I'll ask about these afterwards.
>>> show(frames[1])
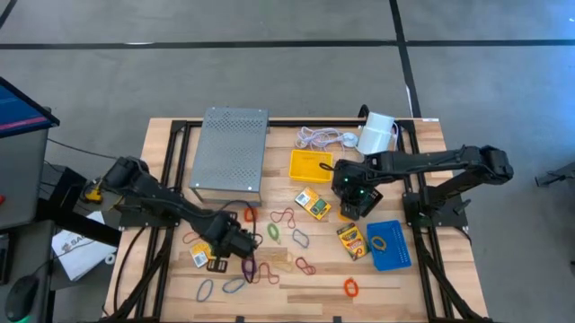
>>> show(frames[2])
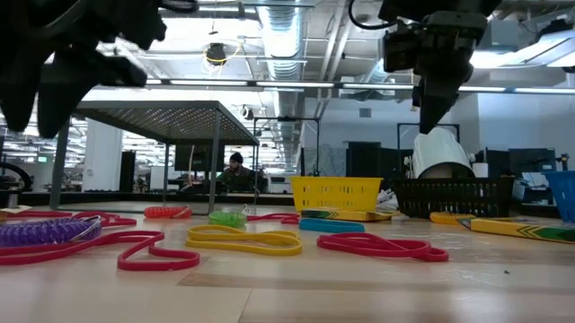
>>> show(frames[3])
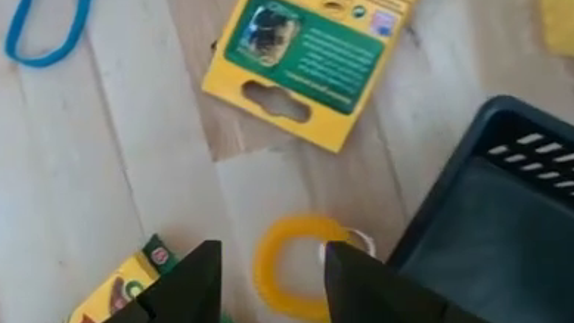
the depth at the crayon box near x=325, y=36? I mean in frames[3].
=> It's 21.0 centimetres away.
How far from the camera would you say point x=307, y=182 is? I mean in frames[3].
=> The depth is 22.3 centimetres.
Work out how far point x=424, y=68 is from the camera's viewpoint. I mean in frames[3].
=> Approximately 21.8 centimetres.
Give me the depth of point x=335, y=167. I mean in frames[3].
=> It's about 22.2 centimetres away.
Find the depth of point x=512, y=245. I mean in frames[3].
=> It's roughly 21.3 centimetres from the lens.
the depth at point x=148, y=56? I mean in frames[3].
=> Estimated at 23.0 centimetres.
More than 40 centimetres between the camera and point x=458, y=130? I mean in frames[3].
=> Nope
